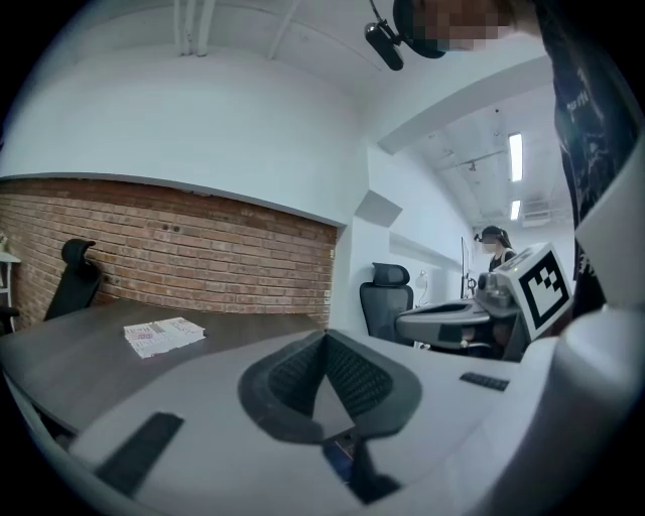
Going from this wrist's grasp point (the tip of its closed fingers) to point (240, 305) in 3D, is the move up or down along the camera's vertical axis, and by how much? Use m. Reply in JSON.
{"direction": "down", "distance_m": 0.228}

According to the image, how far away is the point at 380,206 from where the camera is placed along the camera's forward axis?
1.005m

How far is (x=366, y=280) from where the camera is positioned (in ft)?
3.370

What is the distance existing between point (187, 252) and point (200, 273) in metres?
0.134

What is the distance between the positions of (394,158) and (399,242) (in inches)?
31.76

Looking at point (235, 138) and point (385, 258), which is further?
point (385, 258)

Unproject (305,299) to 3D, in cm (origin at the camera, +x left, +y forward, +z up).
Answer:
(11.3, 100.5, -29.0)

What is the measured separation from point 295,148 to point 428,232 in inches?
70.39

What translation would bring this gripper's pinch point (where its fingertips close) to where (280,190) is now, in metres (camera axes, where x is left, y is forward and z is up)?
(0.251, 0.713, 0.440)

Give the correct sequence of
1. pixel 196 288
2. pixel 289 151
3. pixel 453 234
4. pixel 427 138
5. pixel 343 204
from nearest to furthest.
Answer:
1. pixel 196 288
2. pixel 289 151
3. pixel 343 204
4. pixel 427 138
5. pixel 453 234

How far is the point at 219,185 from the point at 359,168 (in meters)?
0.905

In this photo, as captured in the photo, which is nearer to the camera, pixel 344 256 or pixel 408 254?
pixel 344 256

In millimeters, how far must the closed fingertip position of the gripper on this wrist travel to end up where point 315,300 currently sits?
969

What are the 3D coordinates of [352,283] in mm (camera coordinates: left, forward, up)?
(-194, 971, -173)

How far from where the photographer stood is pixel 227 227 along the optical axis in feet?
2.555

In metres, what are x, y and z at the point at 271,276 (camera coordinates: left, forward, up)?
(0.312, 0.898, -0.119)

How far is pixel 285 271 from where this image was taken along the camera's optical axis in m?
0.945

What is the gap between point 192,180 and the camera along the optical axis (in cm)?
58.3

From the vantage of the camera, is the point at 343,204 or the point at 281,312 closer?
the point at 281,312

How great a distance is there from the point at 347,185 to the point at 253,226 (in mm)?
728

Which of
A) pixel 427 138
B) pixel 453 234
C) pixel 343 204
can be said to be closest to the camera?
pixel 343 204

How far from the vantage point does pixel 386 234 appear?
1.174m

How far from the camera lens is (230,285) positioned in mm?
773

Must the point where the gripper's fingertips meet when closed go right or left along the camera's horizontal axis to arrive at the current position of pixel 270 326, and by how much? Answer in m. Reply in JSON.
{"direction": "left", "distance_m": 0.266}

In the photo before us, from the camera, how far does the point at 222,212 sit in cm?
76.4

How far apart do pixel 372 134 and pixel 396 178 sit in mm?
453

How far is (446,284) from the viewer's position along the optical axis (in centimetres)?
230.5
